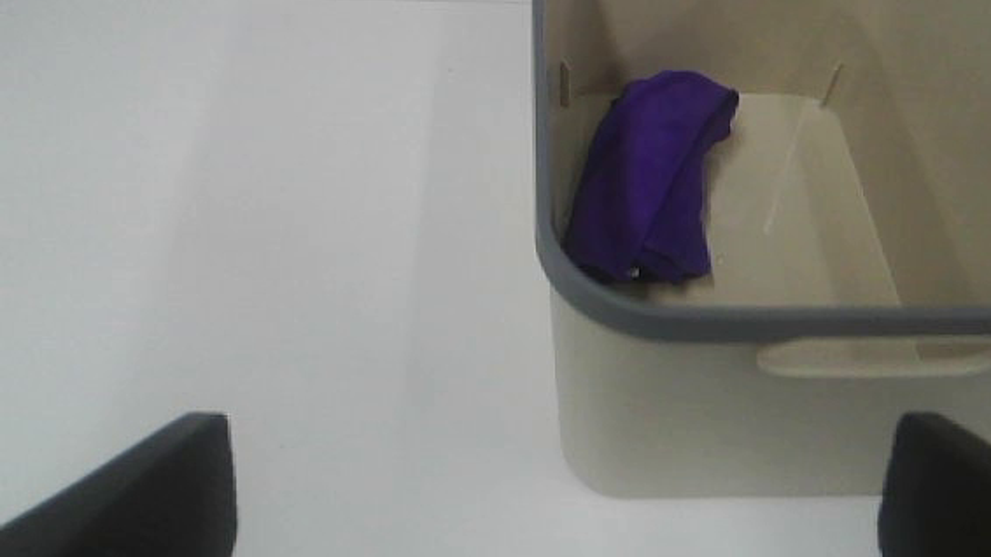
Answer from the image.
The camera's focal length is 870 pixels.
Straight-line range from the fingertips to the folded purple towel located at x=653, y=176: 43 centimetres.
